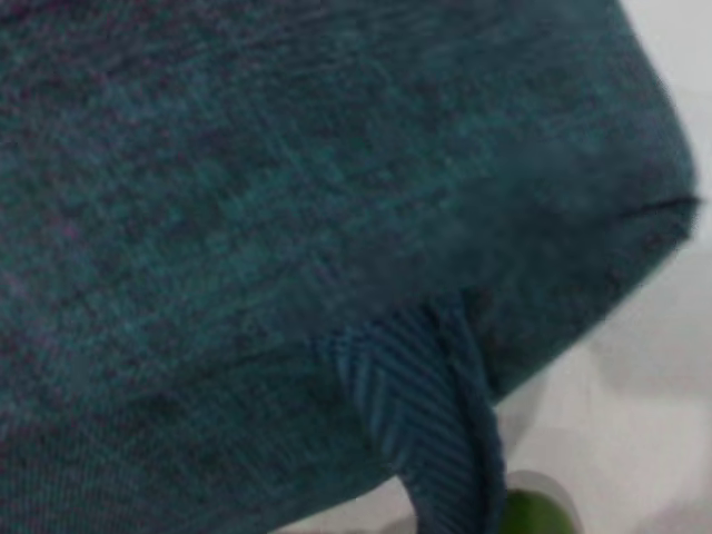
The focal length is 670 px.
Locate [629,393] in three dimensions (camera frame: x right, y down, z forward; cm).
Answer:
(9.5, 4.4, 24.2)

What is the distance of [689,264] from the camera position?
24.7 cm

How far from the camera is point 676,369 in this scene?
0.24 m

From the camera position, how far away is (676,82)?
265mm

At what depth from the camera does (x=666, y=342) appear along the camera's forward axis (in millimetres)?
243

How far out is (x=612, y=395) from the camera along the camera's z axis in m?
0.24

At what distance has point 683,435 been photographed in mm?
241

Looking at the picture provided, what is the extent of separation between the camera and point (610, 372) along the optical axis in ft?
0.80

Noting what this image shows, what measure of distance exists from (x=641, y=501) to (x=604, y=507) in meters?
0.01

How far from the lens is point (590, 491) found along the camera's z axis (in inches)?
9.78

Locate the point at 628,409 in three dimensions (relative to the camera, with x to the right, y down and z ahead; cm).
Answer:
(9.4, 5.0, 24.2)

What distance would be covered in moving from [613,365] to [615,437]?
0.03m

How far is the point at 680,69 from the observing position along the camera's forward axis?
26.5 cm

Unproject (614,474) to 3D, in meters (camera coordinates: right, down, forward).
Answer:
(0.091, 0.074, 0.246)

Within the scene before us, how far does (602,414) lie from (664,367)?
27 millimetres
